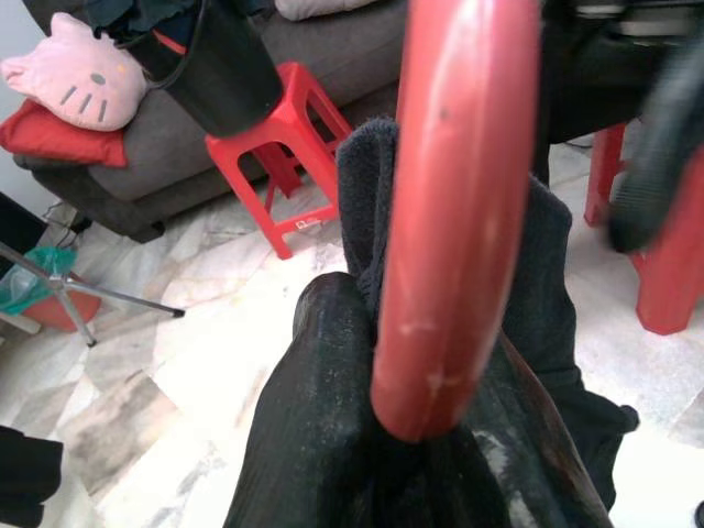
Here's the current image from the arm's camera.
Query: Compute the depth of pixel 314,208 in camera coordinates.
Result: It's 143.0 centimetres away.
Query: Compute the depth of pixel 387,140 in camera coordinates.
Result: It's 8.0 centimetres away.
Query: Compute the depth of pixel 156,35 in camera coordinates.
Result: It's 85.3 centimetres away.
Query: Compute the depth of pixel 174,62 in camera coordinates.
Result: It's 89.5 centimetres away.
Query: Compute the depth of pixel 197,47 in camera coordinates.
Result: It's 87.3 centimetres away.
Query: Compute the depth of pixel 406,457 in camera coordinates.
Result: It's 6.3 centimetres away.
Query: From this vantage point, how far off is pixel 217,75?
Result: That's 92.1 centimetres.
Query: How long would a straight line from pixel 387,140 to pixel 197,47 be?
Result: Around 94.2 centimetres.
